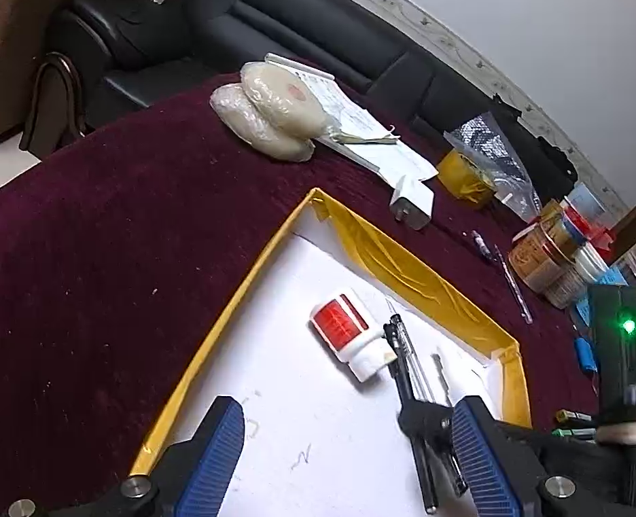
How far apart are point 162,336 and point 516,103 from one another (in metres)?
1.82

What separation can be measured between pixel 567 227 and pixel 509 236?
0.15m

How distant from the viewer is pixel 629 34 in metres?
1.25

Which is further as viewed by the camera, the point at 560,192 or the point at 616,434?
the point at 560,192

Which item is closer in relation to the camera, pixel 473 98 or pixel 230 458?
pixel 230 458

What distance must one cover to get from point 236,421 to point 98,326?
11.4 cm

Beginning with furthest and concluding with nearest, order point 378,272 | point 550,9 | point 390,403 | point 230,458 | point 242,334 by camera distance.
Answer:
point 550,9, point 378,272, point 390,403, point 242,334, point 230,458

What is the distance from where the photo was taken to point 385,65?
55.54 inches

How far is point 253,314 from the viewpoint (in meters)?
0.25

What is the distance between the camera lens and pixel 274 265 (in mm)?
291

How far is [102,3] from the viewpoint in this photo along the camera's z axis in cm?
95.1

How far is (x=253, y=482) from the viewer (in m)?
0.17

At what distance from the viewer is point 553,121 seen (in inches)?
62.62

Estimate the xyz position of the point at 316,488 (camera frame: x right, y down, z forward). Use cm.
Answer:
(-0.2, 11.5, 18.9)

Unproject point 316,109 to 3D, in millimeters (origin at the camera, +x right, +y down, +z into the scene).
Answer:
(-3, -158, 426)

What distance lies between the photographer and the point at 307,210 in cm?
31.9

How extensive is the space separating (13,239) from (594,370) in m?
0.68

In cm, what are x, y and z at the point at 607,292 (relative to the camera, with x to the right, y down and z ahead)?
(13.3, 1.3, 16.0)

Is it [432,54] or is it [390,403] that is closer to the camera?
[390,403]

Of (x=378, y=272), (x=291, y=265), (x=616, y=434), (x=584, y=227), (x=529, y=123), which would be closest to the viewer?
(x=616, y=434)

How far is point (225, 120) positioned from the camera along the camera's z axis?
0.37 metres

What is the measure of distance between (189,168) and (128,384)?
0.608 feet

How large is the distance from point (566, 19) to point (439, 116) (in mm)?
763
